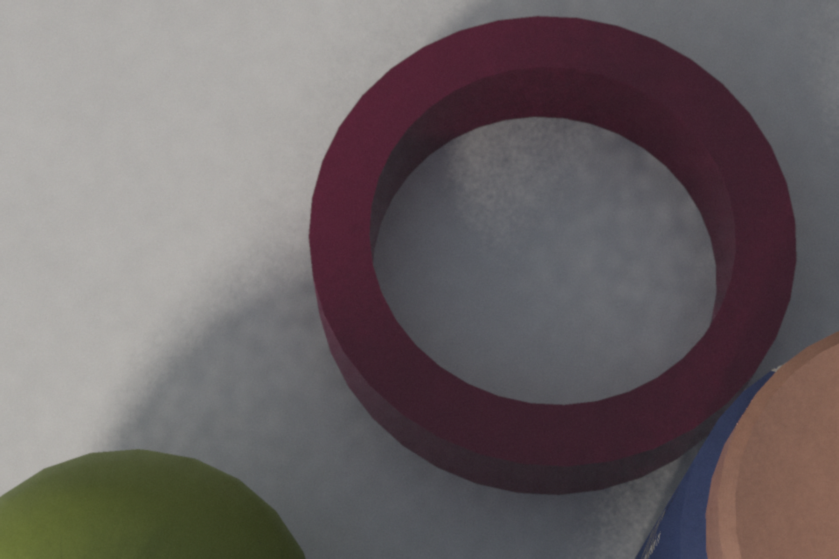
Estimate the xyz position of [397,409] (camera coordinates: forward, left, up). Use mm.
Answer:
(327, 4, -26)

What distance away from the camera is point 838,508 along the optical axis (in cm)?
22.7

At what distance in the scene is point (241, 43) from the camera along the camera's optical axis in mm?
384

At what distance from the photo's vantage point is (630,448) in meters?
0.324

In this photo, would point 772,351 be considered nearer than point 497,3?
Yes

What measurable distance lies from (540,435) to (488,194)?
6.8cm

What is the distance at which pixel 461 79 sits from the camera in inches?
13.91

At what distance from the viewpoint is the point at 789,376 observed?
0.234 meters

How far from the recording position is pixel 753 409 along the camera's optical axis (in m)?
0.233

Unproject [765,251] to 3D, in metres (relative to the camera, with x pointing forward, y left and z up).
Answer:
(0.339, -0.071, 0.006)

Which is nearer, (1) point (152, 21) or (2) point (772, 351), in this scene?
(2) point (772, 351)

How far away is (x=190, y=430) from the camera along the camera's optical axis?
350 mm

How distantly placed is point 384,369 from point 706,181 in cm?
8.4

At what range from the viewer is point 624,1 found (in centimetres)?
38.8

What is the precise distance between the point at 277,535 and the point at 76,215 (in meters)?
0.109

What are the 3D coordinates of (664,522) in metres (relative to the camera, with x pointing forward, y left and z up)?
(0.271, -0.040, -0.040)

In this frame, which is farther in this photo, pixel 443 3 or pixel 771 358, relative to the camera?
pixel 443 3

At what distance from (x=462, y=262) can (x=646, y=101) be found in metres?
0.053

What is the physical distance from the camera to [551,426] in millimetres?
325

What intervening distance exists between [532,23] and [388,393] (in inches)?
3.54

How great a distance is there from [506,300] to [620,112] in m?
0.049
